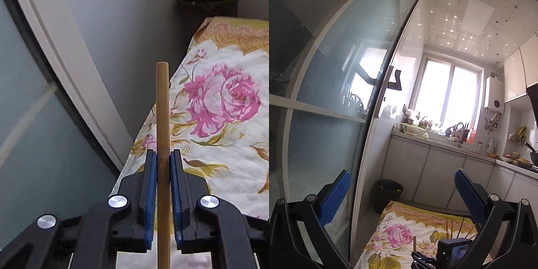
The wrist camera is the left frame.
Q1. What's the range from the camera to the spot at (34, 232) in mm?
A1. 62 mm

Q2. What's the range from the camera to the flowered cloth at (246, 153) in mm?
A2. 305 mm

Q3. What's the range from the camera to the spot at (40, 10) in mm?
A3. 256 mm

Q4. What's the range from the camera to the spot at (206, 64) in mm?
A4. 441 mm

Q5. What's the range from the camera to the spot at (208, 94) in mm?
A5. 392 mm

